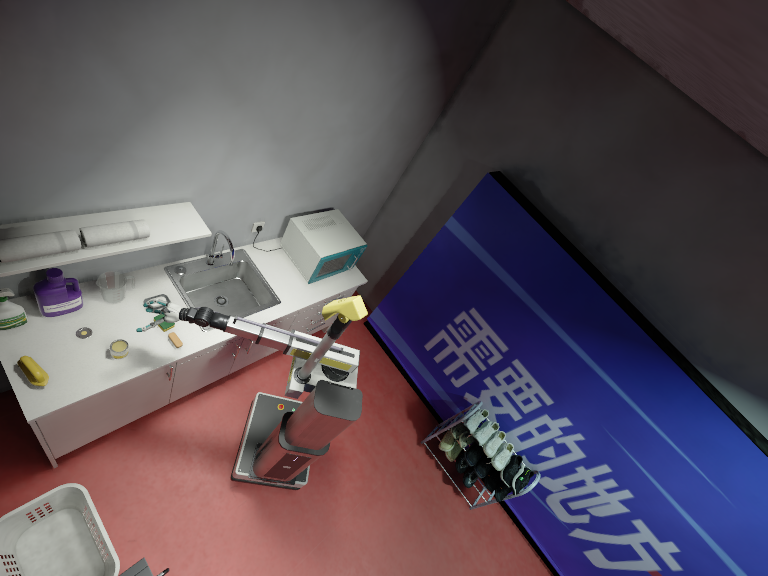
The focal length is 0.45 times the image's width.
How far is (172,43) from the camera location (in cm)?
132.6

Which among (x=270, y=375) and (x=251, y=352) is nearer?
(x=251, y=352)

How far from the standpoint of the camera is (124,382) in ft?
5.79

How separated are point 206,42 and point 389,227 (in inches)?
91.20

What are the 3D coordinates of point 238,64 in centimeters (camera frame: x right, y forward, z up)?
(-61.9, 154.1, 95.1)

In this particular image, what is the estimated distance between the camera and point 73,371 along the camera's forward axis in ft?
5.53

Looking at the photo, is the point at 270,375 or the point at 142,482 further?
the point at 270,375

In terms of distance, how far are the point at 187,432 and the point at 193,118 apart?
207.2 centimetres

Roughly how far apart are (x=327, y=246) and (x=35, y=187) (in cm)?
150.2

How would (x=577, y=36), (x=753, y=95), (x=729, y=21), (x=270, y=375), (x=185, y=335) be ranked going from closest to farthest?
(x=729, y=21), (x=753, y=95), (x=185, y=335), (x=577, y=36), (x=270, y=375)

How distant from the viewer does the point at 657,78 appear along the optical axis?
2.00 metres

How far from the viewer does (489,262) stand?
8.980ft

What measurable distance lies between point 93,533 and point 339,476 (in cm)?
152.2

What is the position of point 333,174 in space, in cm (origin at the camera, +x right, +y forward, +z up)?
(-36.4, 260.9, 81.7)

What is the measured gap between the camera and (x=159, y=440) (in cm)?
244.3

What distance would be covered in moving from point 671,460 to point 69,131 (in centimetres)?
354.7

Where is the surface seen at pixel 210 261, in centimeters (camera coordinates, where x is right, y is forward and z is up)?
(-112.4, 234.7, 17.2)

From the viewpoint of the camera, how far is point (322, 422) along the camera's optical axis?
171.2 cm

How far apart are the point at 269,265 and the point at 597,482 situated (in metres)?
2.87

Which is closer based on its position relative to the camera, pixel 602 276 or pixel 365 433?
pixel 602 276

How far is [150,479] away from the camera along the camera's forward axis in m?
2.30

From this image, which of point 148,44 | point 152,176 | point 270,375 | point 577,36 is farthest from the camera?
point 270,375

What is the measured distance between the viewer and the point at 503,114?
257.7 cm
